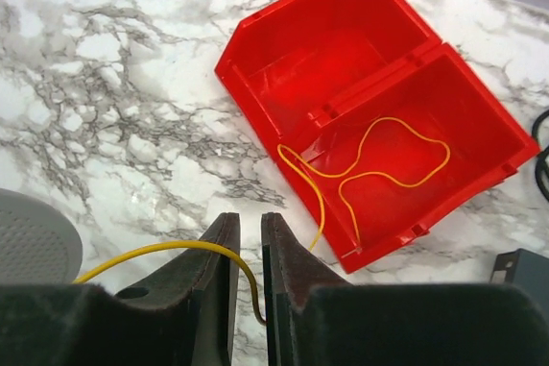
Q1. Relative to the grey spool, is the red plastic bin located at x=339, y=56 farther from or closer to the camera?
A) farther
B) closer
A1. A)

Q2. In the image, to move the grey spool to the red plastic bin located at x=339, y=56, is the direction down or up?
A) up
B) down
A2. A)

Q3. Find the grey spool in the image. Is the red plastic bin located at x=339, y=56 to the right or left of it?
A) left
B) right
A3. B)

